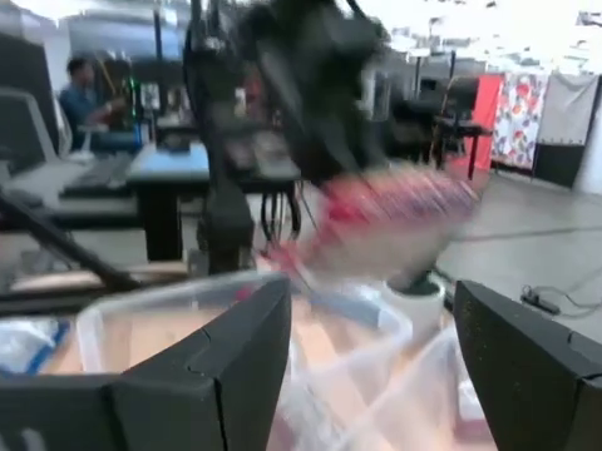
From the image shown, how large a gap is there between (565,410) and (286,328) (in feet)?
0.20

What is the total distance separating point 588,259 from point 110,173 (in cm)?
378.4

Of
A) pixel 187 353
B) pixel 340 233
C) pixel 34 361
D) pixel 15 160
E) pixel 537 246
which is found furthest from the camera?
pixel 537 246

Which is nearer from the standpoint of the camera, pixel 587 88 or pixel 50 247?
pixel 50 247

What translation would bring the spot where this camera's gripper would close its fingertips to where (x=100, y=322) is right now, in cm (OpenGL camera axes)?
(-20.1, -6.9, -27.6)

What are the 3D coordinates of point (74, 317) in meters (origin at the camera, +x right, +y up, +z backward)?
(-0.344, -0.141, -0.648)

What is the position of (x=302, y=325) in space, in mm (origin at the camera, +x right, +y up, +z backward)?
(5, -155, -632)

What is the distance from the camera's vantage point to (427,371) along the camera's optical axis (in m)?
0.33

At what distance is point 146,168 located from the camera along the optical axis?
1.06m

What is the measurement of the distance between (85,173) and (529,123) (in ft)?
19.08

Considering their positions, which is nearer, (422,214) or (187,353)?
(187,353)

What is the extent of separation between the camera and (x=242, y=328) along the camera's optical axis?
7.6 centimetres

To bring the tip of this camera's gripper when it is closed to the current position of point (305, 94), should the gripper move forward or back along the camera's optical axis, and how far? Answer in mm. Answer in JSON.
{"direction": "forward", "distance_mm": 193}

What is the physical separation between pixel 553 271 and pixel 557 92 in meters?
3.45

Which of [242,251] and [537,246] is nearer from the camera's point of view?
[242,251]

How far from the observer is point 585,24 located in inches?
194.90

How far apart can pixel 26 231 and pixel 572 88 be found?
6452mm

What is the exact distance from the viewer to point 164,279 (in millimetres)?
775

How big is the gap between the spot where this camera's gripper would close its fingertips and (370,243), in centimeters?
11.7

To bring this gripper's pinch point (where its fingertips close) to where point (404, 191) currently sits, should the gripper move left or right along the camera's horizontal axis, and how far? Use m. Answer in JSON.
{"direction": "right", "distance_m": 0.036}

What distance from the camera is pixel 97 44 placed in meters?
3.90

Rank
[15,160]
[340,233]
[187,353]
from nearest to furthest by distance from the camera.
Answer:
[187,353], [340,233], [15,160]

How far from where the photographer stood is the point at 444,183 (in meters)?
0.23

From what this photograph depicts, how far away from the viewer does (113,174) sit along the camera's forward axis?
1223 millimetres

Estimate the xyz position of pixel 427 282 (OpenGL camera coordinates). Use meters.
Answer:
(0.192, -0.087, -0.601)

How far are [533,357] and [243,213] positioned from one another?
62.8cm

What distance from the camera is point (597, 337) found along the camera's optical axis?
2205 mm
